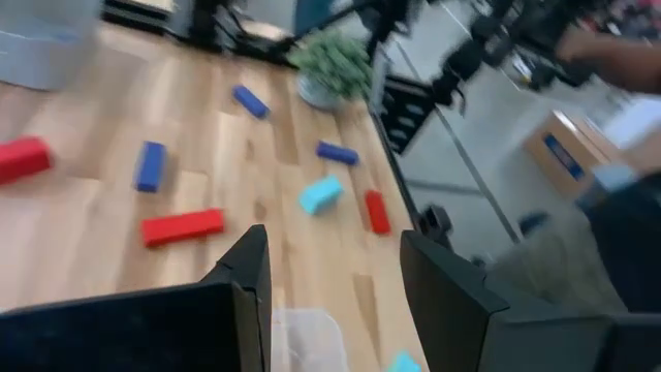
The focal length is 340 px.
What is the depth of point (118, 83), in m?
0.518
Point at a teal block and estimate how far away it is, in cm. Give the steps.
Pixel: (322, 192)
Edges: (301, 205), (340, 185)
Span in pixels = √((340 - 301)² + (205 - 185)²) = 44 px
Real span ≈ 6.6 cm
Depth = focal length · real span / span in pixels = 340 · 6.6 / 44 = 51.0 cm
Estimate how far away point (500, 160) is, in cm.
286.1
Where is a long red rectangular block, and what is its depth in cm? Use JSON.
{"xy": [377, 212], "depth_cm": 52.5}
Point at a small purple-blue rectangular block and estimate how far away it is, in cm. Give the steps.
Pixel: (341, 154)
Edges: (317, 148), (357, 159)
Span in pixels = √((357 - 317)² + (159 - 148)²) = 41 px
Real span ≈ 7.3 cm
Depth = focal length · real span / span in pixels = 340 · 7.3 / 41 = 60.5 cm
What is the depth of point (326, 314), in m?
0.398
